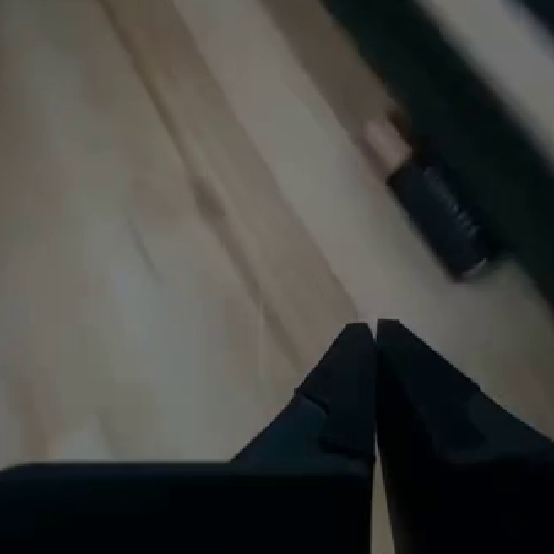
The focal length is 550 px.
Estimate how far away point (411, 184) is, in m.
0.146
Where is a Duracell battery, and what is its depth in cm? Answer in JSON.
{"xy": [448, 225], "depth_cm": 14.0}
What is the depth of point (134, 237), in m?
0.187
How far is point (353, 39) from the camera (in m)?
0.167
